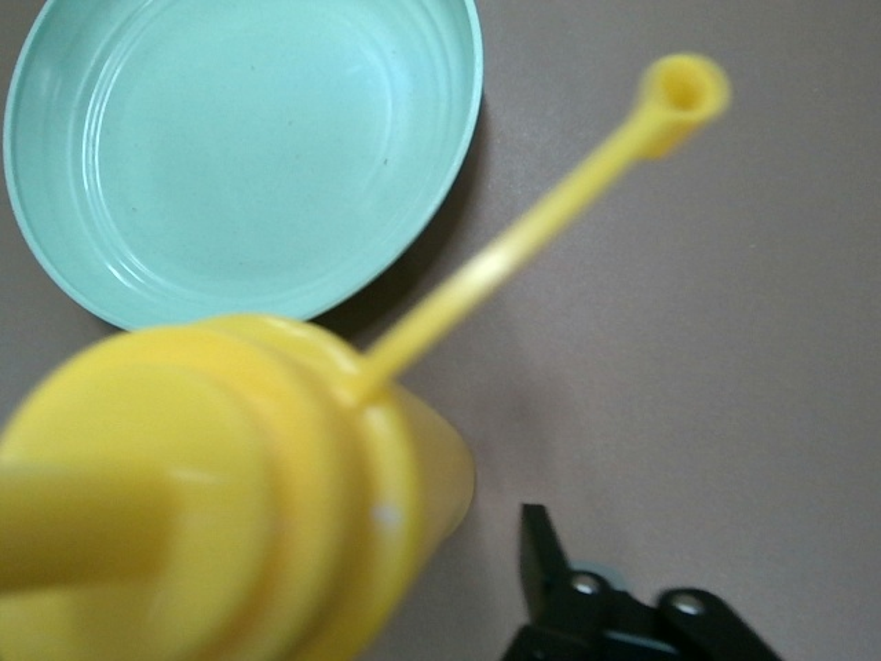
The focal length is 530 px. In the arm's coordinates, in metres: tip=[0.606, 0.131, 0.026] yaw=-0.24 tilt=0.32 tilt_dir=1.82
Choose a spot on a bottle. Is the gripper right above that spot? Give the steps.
Bottle: pixel (207, 482)
Where the gripper would land: (425, 511)
Gap right in the picture: about 0.003 m
Gap up in the picture: about 0.025 m
Picture right, in the arm's axes = (cos(yaw), sin(yaw)) = (cos(-0.24), sin(-0.24)) = (0.971, -0.238)
Picture up, in the arm's axes = (-sin(yaw), cos(yaw)) = (0.238, 0.971)
Move = gap right * picture right + gap up * picture up = 0.003 * (0.971, -0.238) + 0.025 * (0.238, 0.971) = (0.009, 0.024) m
New position = tip + move = (0.606, 0.131) + (0.009, 0.024) = (0.615, 0.155) m
Length of the move = sqrt(0.009^2 + 0.024^2) = 0.026 m
Lined up (within 0.02 m)? 0.026 >= 0.02, so no
